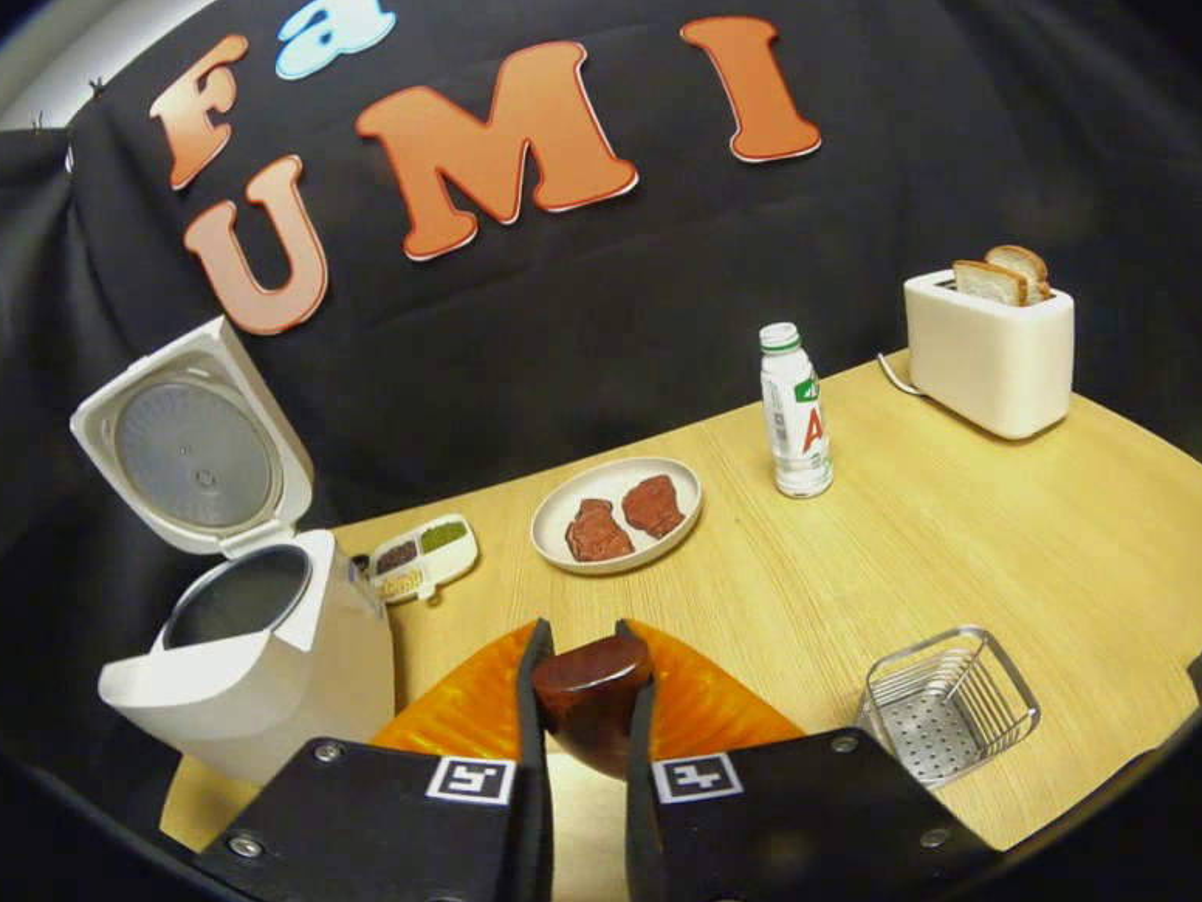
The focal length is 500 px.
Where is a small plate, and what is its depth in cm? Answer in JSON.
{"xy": [604, 482], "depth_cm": 61.8}
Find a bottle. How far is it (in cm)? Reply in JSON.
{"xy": [796, 428], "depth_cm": 42.6}
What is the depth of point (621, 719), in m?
0.097
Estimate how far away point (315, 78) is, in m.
0.564
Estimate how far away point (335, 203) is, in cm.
65.7
